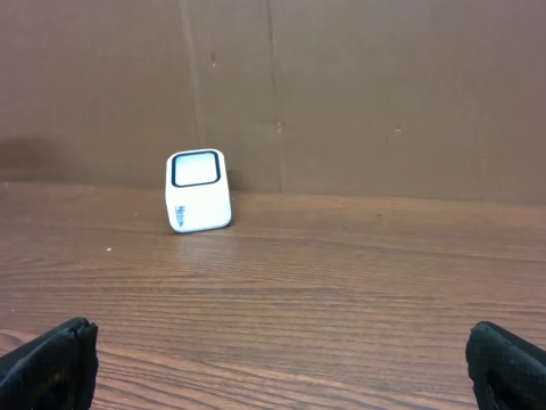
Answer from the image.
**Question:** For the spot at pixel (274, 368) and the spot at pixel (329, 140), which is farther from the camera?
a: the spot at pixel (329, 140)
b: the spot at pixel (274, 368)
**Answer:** a

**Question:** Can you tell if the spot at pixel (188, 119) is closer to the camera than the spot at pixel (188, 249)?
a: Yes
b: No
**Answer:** b

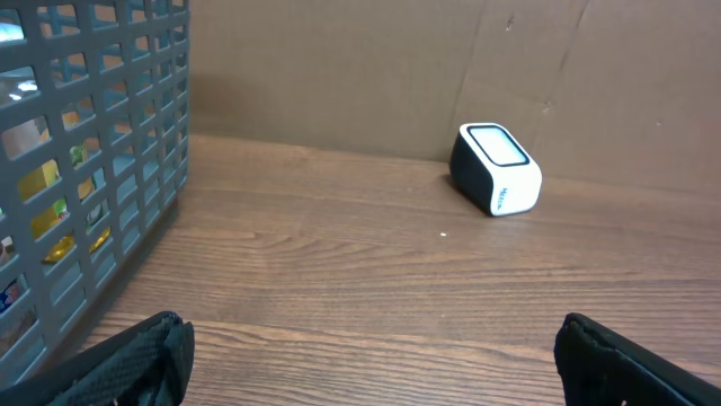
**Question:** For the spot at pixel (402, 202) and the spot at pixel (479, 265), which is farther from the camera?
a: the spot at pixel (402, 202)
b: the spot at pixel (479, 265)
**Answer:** a

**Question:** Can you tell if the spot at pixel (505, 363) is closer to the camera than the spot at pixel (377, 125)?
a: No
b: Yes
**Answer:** b

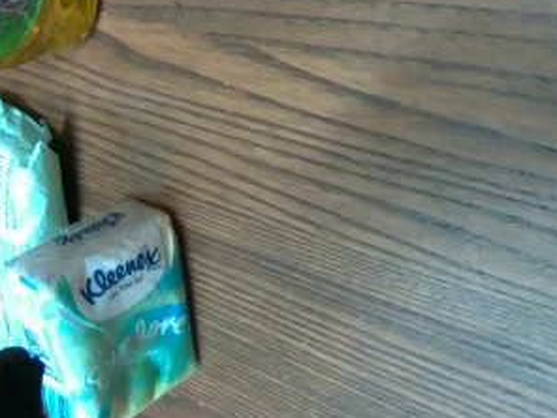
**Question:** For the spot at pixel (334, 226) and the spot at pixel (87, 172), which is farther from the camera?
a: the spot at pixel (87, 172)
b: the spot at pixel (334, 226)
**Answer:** a

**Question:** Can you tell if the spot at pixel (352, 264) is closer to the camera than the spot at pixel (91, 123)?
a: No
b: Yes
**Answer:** b

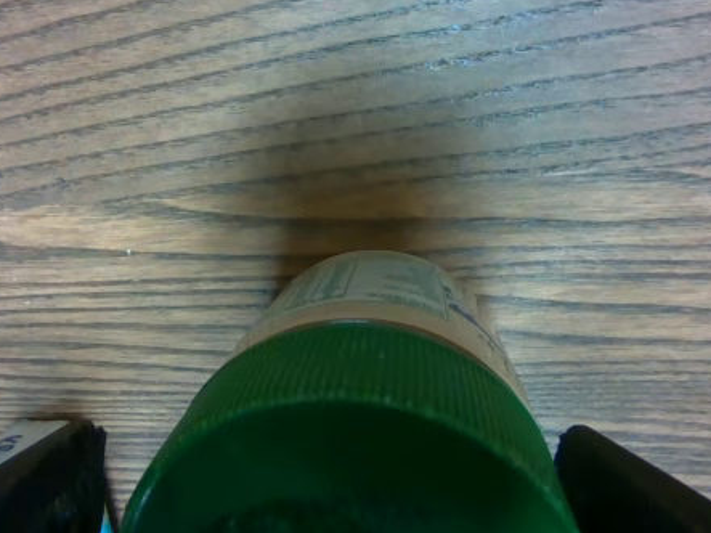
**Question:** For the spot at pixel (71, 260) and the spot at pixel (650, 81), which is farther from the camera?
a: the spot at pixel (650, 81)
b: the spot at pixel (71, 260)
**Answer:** b

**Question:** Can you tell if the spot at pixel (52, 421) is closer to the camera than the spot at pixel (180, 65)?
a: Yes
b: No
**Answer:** b

